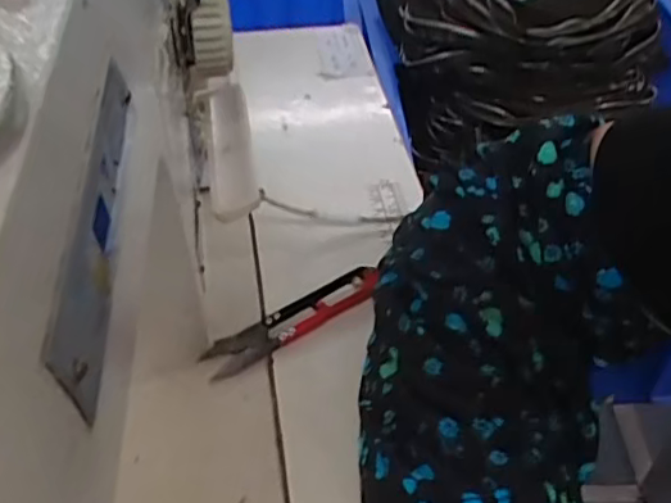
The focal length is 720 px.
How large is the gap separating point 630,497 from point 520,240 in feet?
2.614

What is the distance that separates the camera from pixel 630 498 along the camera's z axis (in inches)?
37.93

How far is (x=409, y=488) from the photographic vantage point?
0.854ft

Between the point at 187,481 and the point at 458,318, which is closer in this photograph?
the point at 458,318

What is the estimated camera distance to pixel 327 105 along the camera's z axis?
628 mm

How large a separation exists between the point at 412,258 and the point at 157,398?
139 millimetres

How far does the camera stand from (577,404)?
0.290m

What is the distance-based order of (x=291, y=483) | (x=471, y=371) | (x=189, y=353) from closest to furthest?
1. (x=471, y=371)
2. (x=291, y=483)
3. (x=189, y=353)

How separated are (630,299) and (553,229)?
4.6 cm

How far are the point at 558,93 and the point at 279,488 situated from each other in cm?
60.4

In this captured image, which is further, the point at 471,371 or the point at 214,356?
the point at 214,356

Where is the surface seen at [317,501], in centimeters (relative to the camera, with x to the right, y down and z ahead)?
(-0.8, 11.0, 31.6)

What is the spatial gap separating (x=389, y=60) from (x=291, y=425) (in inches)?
16.82

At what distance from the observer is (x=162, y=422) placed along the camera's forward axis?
0.338 m

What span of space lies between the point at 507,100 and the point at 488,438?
56.4 centimetres

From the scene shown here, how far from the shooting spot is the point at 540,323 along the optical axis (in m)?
0.296

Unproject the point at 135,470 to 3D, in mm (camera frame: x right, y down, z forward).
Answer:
(-91, 99, 325)

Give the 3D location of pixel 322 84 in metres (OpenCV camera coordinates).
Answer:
(-0.011, -0.138, 0.592)

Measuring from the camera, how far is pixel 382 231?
0.440m

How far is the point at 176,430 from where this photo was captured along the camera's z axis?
33.8 centimetres

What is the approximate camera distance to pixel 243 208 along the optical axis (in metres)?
0.353

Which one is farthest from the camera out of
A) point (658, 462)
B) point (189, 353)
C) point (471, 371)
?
point (658, 462)

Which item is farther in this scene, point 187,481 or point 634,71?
point 634,71
